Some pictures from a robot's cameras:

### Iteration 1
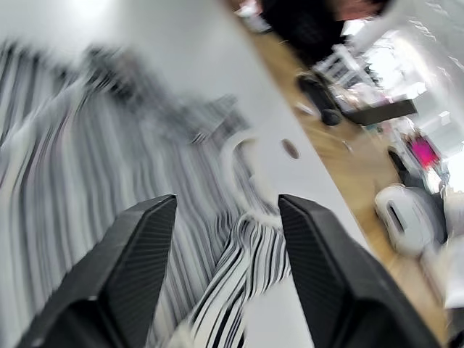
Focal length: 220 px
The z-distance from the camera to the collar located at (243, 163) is 309 mm.
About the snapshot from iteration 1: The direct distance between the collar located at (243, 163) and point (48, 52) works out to 237 mm.

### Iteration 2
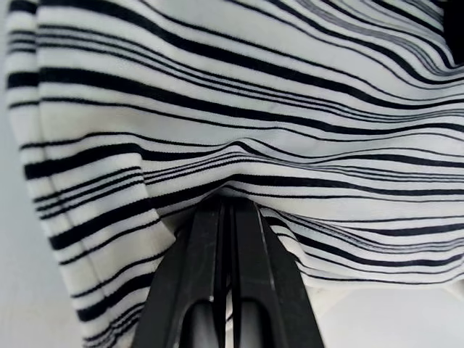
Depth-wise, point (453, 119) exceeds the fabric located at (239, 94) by 26 mm.
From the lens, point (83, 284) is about 65 mm away.
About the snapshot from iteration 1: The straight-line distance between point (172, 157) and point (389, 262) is 517 mm.
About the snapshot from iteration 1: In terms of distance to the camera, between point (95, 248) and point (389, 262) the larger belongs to point (389, 262).
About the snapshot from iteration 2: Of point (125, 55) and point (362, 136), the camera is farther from point (362, 136).
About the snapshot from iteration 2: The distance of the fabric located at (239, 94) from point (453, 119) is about 111 mm.
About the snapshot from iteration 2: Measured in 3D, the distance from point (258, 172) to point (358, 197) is 52 mm.
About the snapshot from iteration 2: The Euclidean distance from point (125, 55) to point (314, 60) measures 69 mm.
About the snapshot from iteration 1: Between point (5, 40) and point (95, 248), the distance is 254 mm.
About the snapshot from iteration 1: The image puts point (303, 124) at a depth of 579 mm.
